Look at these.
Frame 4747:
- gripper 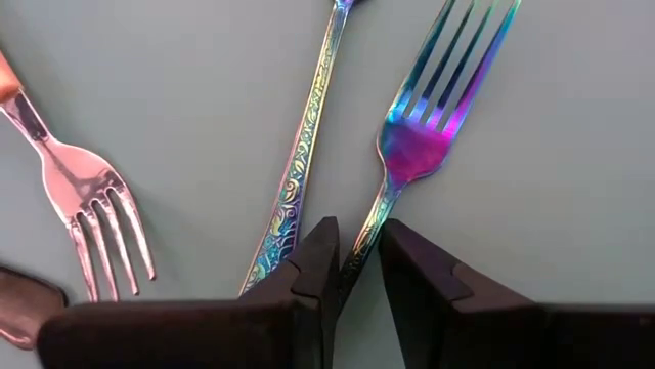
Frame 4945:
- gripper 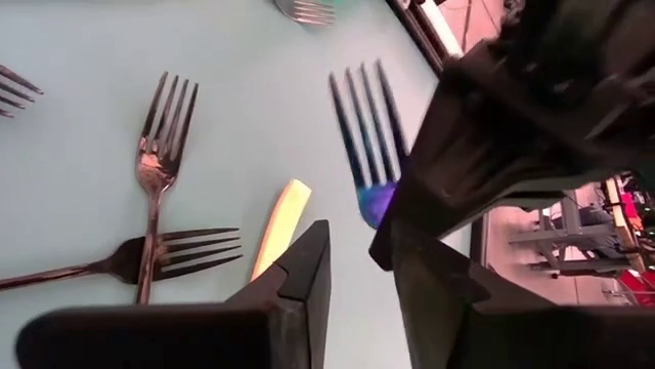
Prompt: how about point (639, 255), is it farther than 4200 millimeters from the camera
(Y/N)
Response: N

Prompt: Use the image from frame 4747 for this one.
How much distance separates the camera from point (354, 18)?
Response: About 121 millimeters

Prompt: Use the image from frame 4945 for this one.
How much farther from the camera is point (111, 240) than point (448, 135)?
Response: About 51 millimeters

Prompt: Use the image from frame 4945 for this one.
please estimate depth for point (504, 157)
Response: About 115 millimeters

